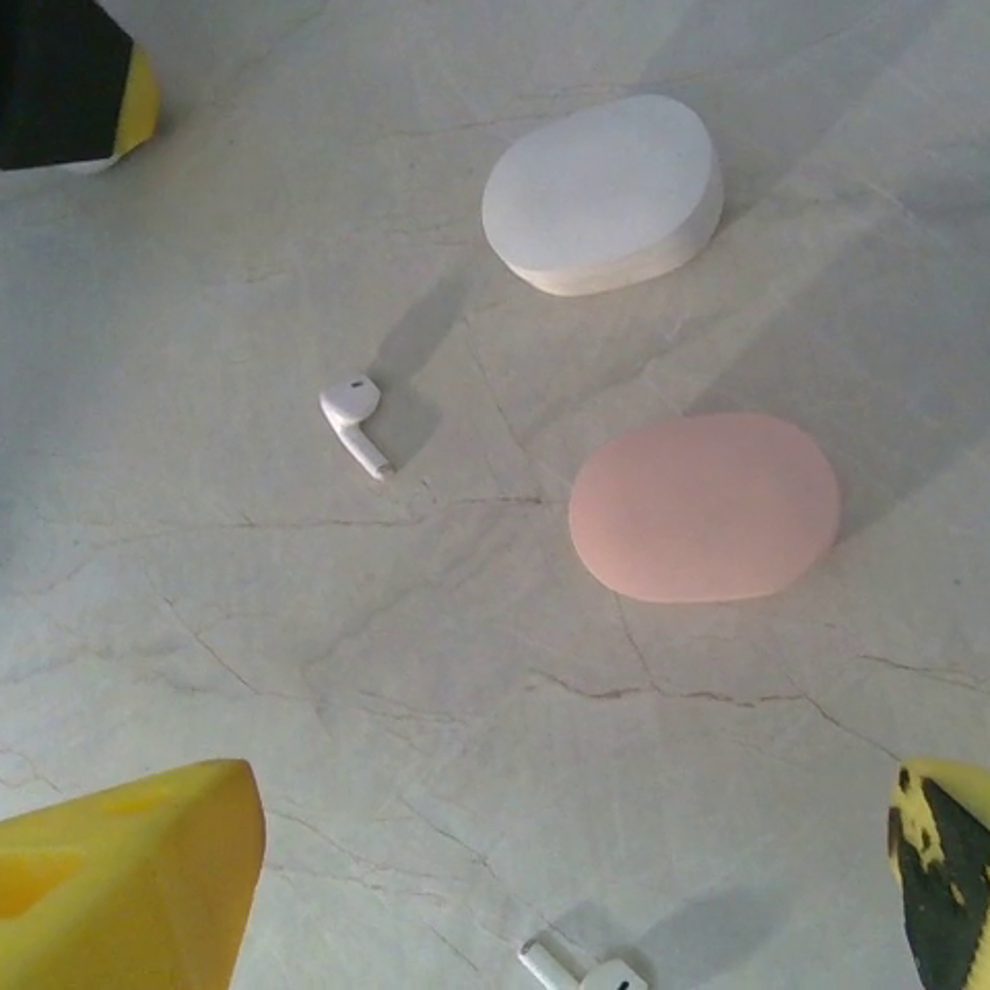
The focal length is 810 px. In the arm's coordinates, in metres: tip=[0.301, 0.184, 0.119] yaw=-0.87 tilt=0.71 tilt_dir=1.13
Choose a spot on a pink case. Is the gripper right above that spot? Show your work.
Pink case: at (704, 506)
Going straight down, the gripper lands at: (725, 720)
Error right in the picture ≈ 0.002 m
Error up in the picture ≈ 0.047 m
Picture right, in the arm's axes = (cos(yaw), sin(yaw)) = (cos(-0.87), sin(-0.87)) = (0.645, -0.764)
Picture up, in the arm's axes = (-sin(yaw), cos(yaw)) = (0.764, 0.645)
Move = error right × picture right + error up × picture up = 0.002 × (0.645, -0.764) + 0.047 × (0.764, 0.645) = (0.037, 0.029) m
New position = tip + move = (0.301, 0.184) + (0.037, 0.029) = (0.338, 0.213) m
Distance to move = √(0.037² + 0.029²) = 0.047 m
Lined up (within 0.02 m)? 0.047 ≥ 0.02, so no
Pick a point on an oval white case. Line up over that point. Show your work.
Oval white case: at (603, 192)
Going straight down, the gripper lands at: (725, 720)
Error right in the picture ≈ -0.019 m
Error up in the picture ≈ 0.123 m
Picture right, in the arm's axes = (cos(yaw), sin(yaw)) = (cos(-0.87), sin(-0.87)) = (0.645, -0.764)
Picture up, in the arm's axes = (-sin(yaw), cos(yaw)) = (0.764, 0.645)
Move = error right × picture right + error up × picture up = -0.019 × (0.645, -0.764) + 0.123 × (0.764, 0.645) = (0.082, 0.094) m
New position = tip + move = (0.301, 0.184) + (0.082, 0.094) = (0.383, 0.278) m
Distance to move = √(0.082² + 0.094²) = 0.125 m
Already lined up (within 0.02 m)? 0.125 ≥ 0.02, so no
